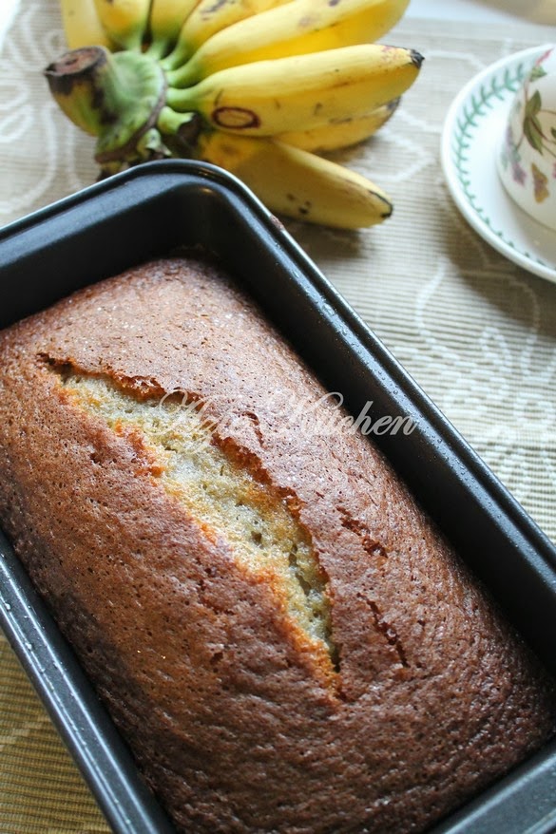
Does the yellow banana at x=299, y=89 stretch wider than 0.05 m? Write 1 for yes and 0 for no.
0
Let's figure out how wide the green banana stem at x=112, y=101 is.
0.039 m
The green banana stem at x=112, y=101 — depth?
I'd say 0.448 m.
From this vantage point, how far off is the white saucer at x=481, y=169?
The white saucer at x=481, y=169 sits about 0.515 m away.
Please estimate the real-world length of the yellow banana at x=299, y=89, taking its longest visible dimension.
I'd say 0.098 m.
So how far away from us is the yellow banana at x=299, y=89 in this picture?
About 0.445 m.
